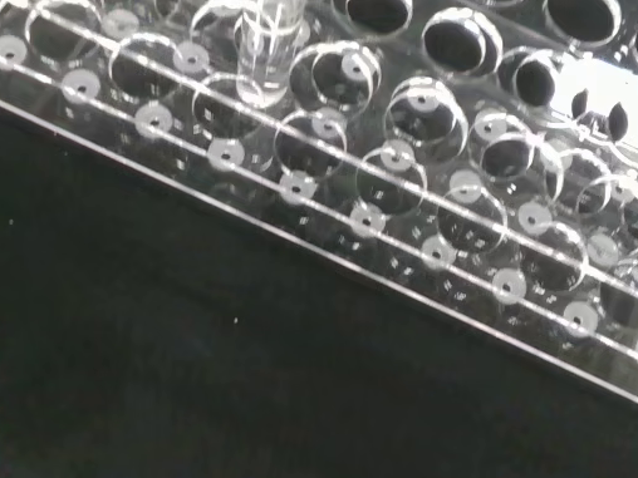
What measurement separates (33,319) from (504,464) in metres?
0.139

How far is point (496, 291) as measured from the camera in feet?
0.766

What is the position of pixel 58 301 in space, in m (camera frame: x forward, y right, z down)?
(0.219, -0.073, 0.018)

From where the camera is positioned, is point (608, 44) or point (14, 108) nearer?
point (608, 44)

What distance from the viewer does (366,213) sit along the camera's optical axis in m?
0.235

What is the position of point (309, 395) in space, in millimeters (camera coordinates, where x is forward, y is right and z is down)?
(221, -3, 45)

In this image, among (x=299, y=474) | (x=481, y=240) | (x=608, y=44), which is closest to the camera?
(x=608, y=44)

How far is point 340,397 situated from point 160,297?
5.9 cm

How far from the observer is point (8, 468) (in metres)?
0.205

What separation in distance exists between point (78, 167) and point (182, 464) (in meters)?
0.092

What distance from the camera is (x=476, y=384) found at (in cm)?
22.9

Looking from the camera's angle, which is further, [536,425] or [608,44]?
[536,425]

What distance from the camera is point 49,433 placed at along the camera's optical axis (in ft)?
0.684

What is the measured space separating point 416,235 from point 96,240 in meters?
0.095

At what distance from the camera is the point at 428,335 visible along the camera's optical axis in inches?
9.11

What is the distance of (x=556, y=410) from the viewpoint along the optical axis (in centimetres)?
23.0

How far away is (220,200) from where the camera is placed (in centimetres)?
23.3
